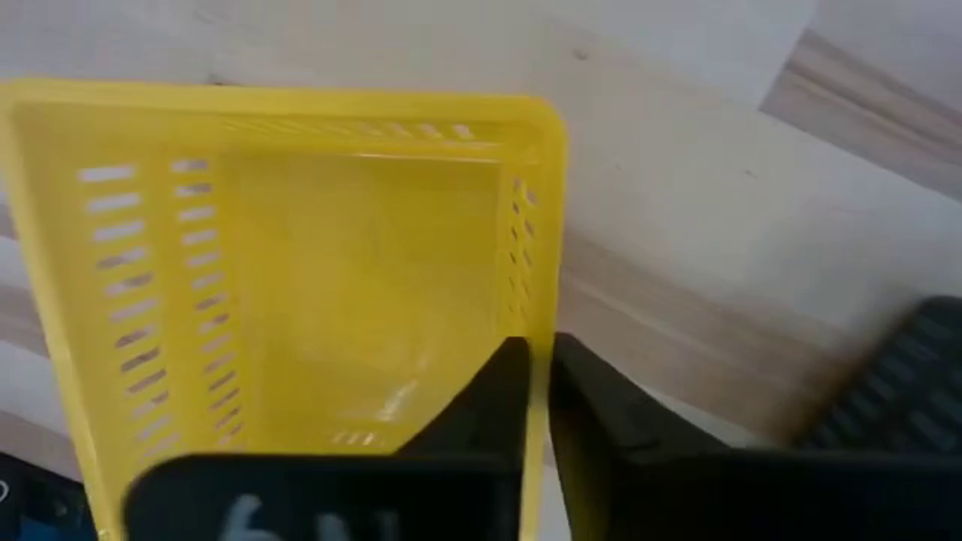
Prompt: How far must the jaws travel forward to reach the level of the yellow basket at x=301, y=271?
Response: 5.9 cm.

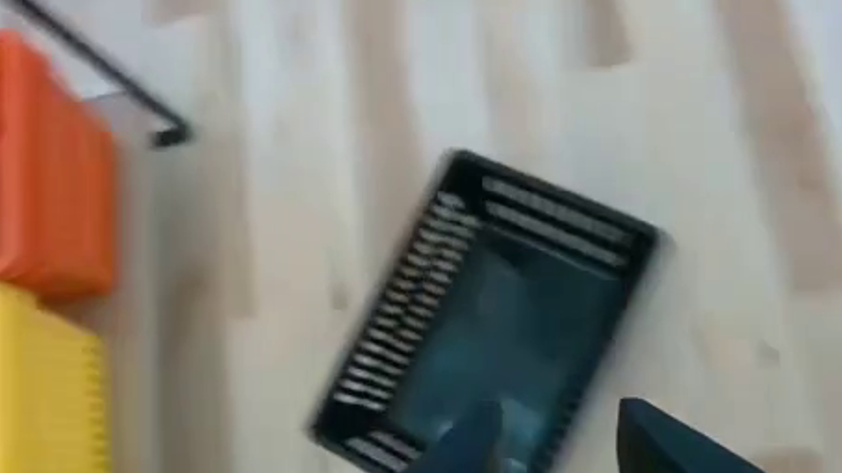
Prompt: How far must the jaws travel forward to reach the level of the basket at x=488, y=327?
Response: 21.3 cm.

